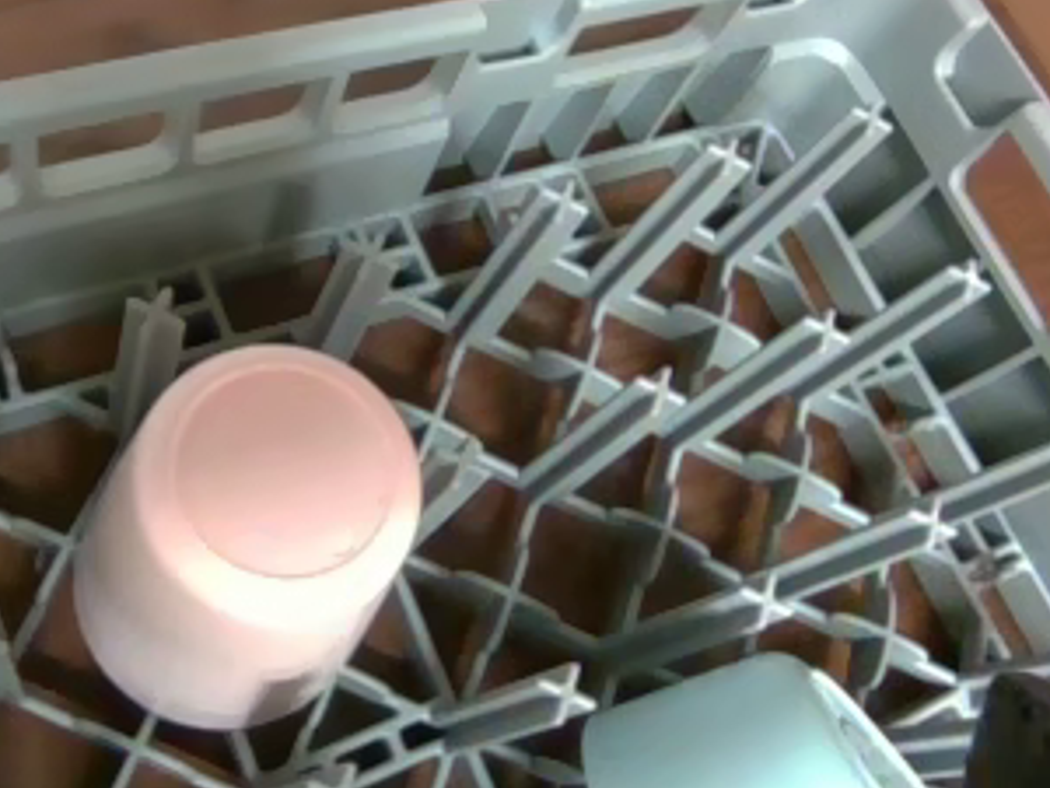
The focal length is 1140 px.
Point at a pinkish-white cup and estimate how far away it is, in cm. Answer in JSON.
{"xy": [246, 527], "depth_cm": 21.3}
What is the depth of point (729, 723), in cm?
23.0
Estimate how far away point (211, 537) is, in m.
0.211
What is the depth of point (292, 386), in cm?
22.8
